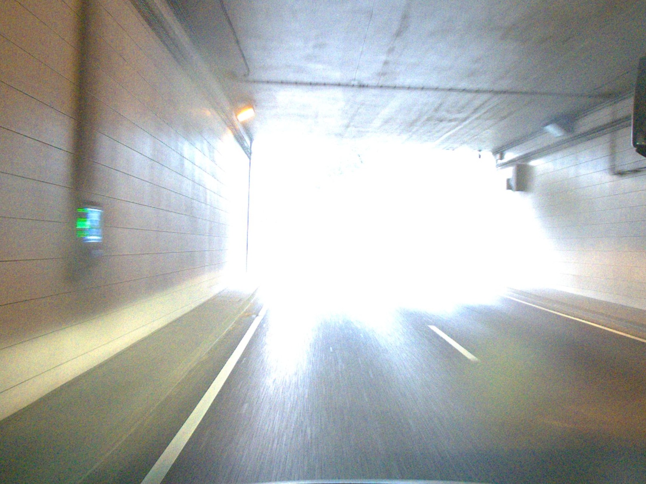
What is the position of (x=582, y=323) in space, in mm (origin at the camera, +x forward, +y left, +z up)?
(12008, -4822, -1443)

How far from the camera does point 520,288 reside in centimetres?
1791

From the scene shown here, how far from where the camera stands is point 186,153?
1086 cm

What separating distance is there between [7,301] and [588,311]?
11461 millimetres

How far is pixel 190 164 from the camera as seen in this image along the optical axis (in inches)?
445

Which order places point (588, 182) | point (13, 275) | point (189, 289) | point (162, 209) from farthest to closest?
point (588, 182) > point (189, 289) > point (162, 209) > point (13, 275)

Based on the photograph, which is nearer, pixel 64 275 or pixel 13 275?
pixel 13 275

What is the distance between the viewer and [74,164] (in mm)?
5931

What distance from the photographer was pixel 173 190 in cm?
1010

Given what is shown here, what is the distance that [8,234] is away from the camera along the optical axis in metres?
4.71

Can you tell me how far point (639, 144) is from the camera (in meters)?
4.59

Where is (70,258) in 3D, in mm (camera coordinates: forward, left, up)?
(5835, 2236, -136)

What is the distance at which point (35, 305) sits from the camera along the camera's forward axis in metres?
5.24

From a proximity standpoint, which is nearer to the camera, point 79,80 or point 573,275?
point 79,80

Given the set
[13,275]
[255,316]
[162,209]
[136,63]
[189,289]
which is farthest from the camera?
[255,316]

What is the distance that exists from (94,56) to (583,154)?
13168 mm

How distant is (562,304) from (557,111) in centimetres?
489

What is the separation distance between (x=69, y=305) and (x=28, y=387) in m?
1.00

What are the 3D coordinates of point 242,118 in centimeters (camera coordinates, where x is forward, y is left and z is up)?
(1731, 212, 312)

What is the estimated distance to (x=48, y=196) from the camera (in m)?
5.37

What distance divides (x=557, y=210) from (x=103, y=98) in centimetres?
1416

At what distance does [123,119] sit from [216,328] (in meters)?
3.68

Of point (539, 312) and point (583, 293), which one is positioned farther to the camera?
point (583, 293)
